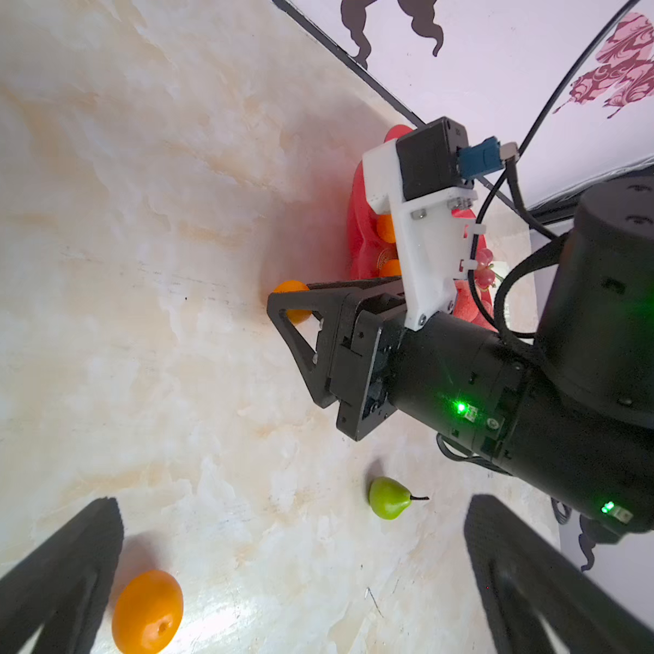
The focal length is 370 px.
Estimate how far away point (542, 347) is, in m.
0.144
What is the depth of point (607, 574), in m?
0.635
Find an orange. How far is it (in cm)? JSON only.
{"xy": [149, 609], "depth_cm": 17.4}
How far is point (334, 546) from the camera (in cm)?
29.1
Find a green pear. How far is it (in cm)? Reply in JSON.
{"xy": [392, 498], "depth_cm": 30.6}
